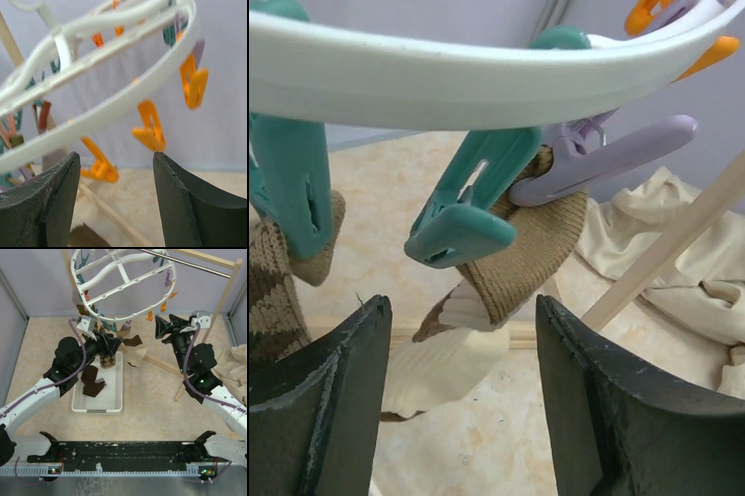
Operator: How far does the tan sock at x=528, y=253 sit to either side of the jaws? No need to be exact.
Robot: 2cm to the right
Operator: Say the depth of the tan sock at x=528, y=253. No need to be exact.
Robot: 14cm
